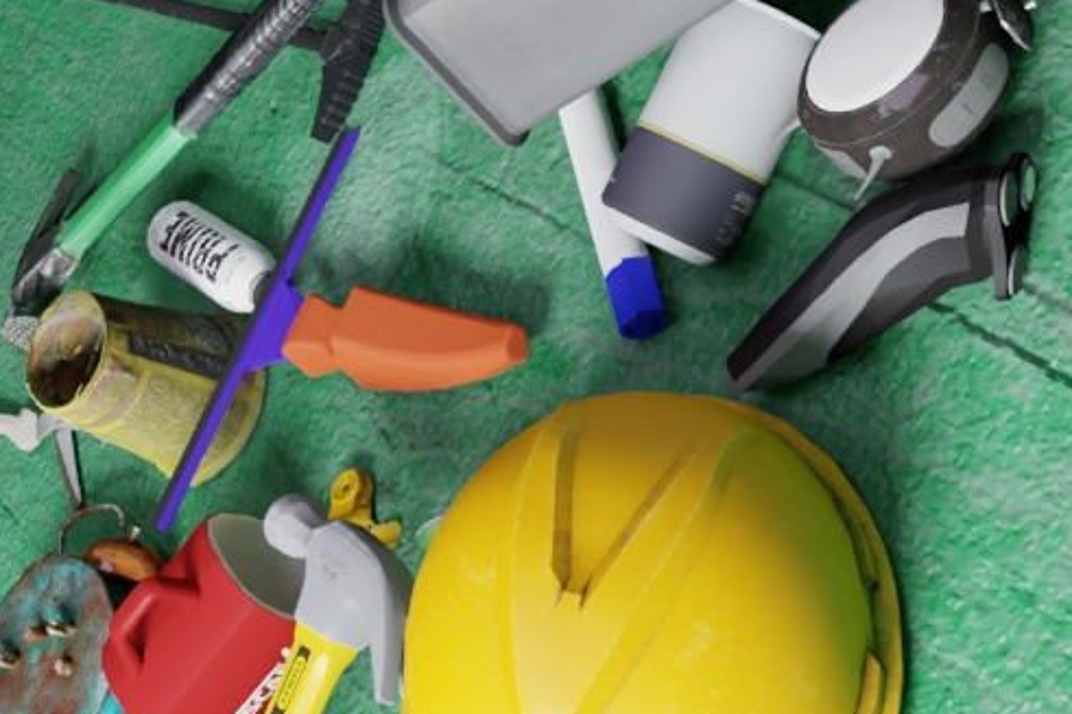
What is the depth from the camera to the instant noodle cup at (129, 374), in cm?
111.0
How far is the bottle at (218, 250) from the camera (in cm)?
113.6
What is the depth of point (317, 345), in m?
0.99
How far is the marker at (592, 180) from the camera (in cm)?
95.4
